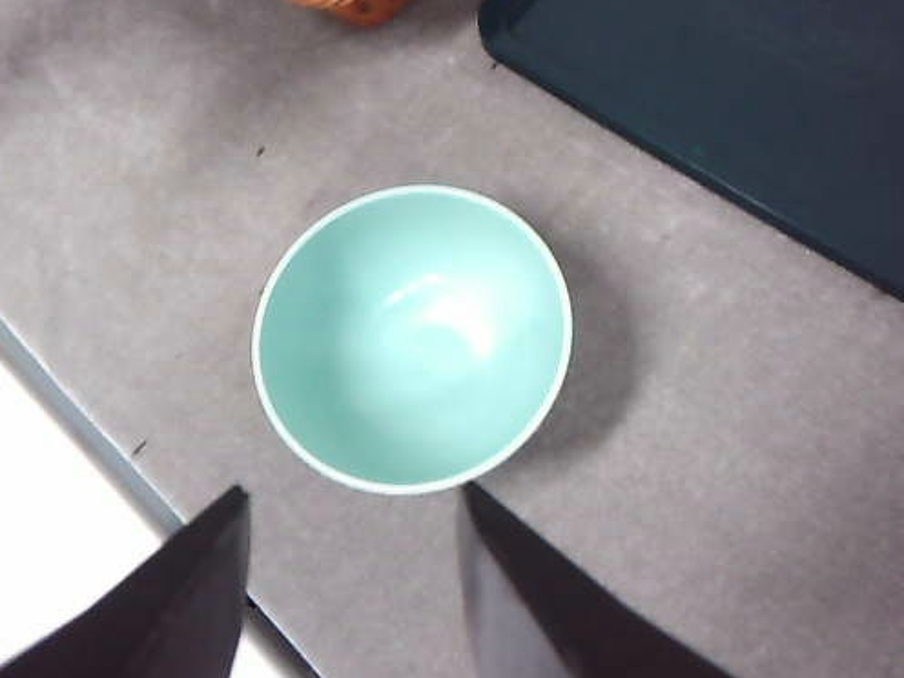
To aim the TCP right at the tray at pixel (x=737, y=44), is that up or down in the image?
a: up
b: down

a: up

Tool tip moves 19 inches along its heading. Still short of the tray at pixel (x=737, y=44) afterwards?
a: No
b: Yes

a: No

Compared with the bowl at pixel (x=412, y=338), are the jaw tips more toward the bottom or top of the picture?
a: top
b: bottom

b: bottom

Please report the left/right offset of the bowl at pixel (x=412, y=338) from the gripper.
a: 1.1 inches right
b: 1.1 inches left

a: 1.1 inches right

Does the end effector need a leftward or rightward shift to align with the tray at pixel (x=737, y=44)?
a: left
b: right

b: right

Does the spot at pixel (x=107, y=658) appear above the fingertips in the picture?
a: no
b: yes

a: no

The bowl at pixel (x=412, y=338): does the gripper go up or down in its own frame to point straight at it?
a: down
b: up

a: down

